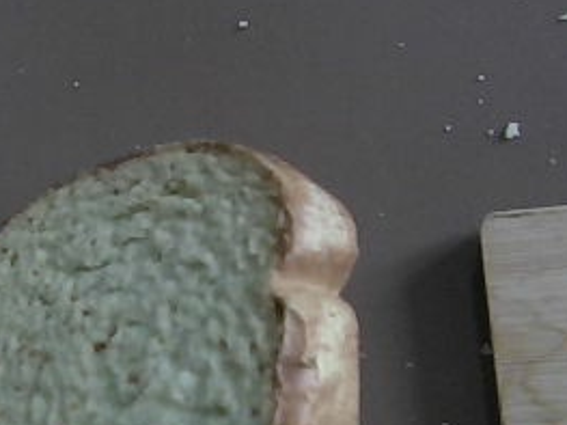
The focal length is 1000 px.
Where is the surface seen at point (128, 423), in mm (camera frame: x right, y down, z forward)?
(-24, 32, 150)

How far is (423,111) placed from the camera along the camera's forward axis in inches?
12.13

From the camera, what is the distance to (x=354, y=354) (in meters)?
0.15

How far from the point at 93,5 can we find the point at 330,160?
4.03 inches

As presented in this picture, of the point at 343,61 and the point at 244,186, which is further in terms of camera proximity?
the point at 343,61

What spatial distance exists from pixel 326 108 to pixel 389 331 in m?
0.07

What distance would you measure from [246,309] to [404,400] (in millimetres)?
157

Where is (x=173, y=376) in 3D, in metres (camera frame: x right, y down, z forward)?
(-0.016, 0.025, 0.149)

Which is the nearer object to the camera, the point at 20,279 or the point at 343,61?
the point at 20,279

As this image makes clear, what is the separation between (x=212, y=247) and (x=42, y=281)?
0.03 meters

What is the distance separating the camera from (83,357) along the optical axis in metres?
0.16

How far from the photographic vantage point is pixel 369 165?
309 mm

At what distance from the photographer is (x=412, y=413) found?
29.2 centimetres

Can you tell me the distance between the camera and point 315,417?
13.8 cm

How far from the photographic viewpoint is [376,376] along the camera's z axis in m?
0.30

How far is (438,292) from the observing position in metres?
0.30

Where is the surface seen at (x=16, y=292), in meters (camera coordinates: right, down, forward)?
(-0.047, 0.014, 0.170)

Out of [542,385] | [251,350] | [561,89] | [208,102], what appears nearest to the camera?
[251,350]

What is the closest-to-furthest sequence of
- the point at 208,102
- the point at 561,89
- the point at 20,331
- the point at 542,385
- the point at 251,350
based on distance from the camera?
the point at 251,350 → the point at 20,331 → the point at 542,385 → the point at 561,89 → the point at 208,102

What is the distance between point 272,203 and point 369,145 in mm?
163

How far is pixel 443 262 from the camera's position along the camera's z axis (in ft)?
0.98

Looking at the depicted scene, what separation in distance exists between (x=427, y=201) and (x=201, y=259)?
15.9 centimetres

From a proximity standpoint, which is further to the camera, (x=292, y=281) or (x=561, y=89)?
(x=561, y=89)
